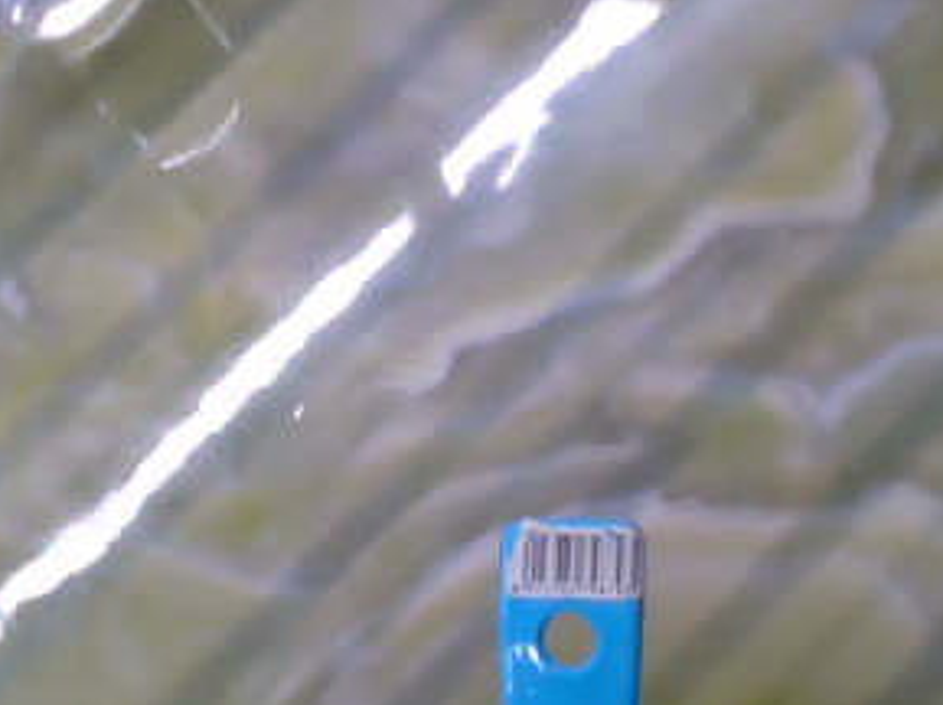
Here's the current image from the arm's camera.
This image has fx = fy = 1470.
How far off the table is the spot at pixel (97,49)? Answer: about 0.0 cm
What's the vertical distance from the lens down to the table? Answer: about 34.2 cm
